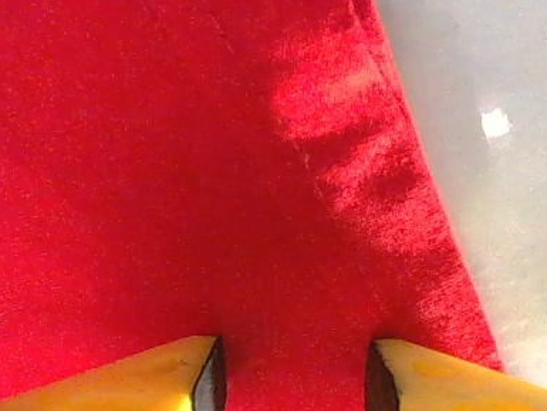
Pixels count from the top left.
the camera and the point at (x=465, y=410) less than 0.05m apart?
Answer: No.
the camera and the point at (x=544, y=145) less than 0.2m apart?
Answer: Yes.
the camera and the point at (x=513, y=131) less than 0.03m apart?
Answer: No.
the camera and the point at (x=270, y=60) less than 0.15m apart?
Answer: Yes.
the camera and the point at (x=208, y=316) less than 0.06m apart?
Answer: No.
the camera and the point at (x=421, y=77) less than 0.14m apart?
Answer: Yes.
